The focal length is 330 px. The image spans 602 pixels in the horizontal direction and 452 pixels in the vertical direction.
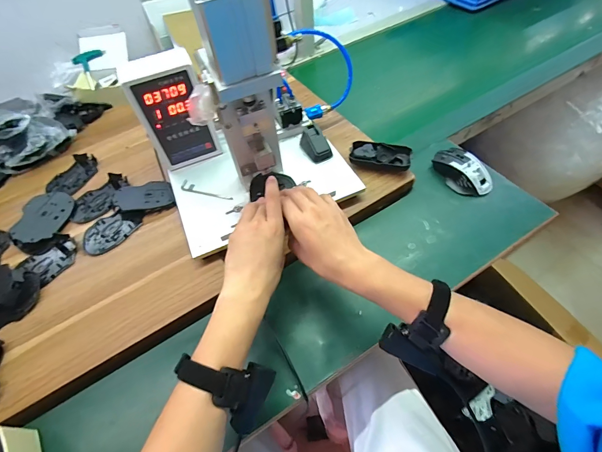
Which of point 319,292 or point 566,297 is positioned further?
point 566,297

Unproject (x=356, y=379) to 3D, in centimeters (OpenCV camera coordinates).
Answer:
(9.5, 26.5, 56.6)

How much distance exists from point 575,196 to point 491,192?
116.8cm

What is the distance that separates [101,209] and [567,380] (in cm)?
70.2

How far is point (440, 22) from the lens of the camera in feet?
3.789

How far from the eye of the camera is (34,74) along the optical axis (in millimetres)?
868

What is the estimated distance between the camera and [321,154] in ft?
1.919

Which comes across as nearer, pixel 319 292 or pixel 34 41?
pixel 319 292

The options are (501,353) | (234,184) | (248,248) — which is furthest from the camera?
(234,184)

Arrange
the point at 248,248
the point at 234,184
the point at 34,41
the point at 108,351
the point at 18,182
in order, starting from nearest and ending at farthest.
1. the point at 248,248
2. the point at 108,351
3. the point at 234,184
4. the point at 18,182
5. the point at 34,41

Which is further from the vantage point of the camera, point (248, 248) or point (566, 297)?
point (566, 297)

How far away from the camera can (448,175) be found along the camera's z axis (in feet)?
1.983

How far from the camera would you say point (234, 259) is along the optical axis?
15.78 inches

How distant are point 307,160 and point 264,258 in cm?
26.8

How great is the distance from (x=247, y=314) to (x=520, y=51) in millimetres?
1190

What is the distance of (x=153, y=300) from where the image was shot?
494mm

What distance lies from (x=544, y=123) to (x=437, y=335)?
37.61 inches

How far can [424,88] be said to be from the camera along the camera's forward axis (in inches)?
55.41

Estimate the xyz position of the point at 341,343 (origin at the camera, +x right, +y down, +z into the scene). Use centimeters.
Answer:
(5.7, 16.7, 46.7)

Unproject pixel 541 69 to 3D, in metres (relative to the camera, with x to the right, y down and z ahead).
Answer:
(0.739, -0.480, 1.009)

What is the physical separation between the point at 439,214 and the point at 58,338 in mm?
625

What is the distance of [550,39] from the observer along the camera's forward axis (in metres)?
0.947

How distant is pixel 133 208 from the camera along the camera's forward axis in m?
0.580
